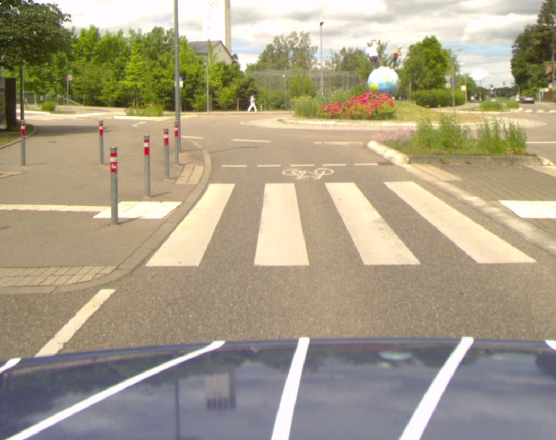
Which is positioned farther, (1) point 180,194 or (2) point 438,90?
(2) point 438,90

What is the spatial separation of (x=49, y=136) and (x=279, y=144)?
8305 mm

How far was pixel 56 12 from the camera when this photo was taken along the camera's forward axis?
1615 cm

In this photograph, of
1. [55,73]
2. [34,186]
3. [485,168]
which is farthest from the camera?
[55,73]

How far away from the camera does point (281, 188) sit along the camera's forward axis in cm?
865

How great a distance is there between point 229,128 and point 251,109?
20.0 m

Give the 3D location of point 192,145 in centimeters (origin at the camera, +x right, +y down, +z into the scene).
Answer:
(-251, -220, 1429)

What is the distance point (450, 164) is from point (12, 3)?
50.7 ft

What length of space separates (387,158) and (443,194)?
3725 millimetres

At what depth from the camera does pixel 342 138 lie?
1694cm

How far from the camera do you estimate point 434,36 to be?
56034mm

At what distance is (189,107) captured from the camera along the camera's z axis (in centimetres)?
4454

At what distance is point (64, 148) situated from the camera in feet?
45.2

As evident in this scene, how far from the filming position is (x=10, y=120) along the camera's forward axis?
18.1 meters

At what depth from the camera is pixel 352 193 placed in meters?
8.00

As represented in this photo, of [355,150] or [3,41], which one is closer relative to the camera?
[355,150]

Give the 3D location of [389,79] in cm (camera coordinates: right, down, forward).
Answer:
(630, -777, 2604)

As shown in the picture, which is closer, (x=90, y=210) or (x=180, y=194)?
(x=90, y=210)

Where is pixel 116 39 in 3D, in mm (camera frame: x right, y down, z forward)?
(-18356, -20290, 52635)

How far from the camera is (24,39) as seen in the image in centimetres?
1518

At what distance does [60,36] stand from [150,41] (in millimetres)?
42161

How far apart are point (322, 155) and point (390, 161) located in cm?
232

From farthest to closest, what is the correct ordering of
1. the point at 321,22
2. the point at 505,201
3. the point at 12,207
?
the point at 321,22 → the point at 12,207 → the point at 505,201
